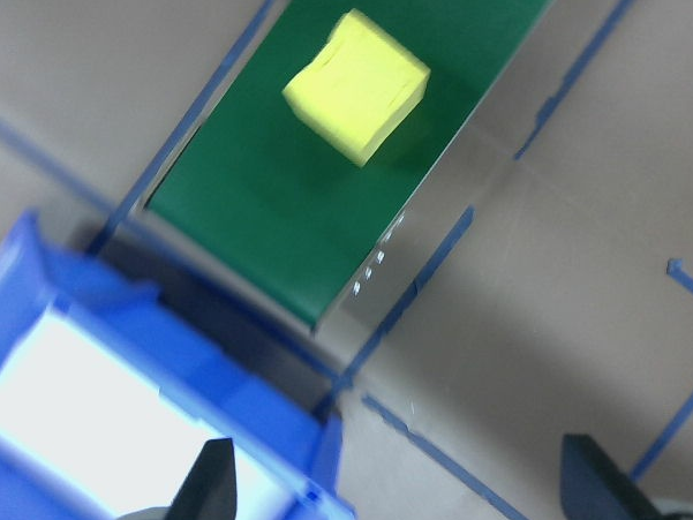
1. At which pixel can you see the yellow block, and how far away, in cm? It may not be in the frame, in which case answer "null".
358,87, 30 cm
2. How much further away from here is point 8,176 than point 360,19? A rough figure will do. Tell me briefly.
Around 9 cm deeper.
